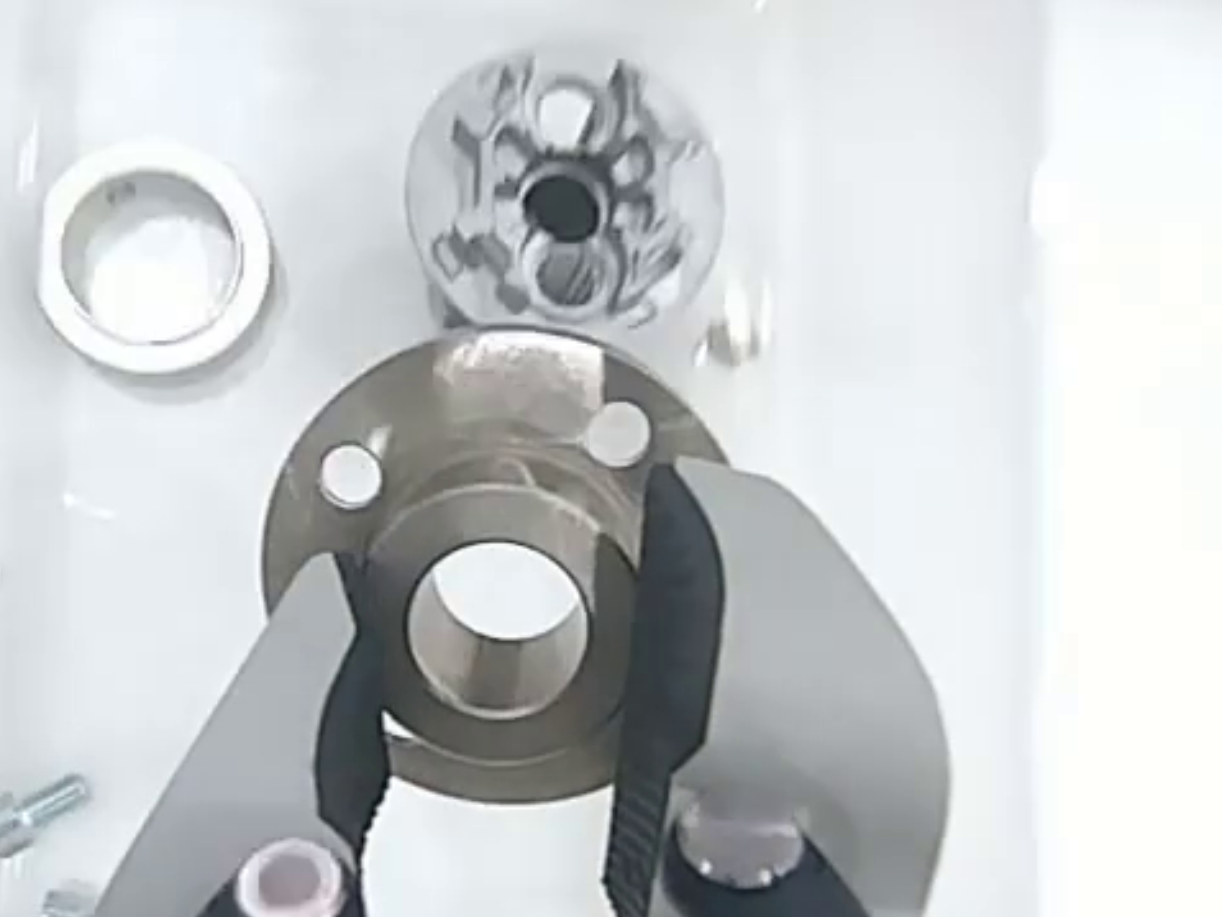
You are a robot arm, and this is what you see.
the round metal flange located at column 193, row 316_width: 48mm.
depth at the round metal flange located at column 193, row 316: 267mm.
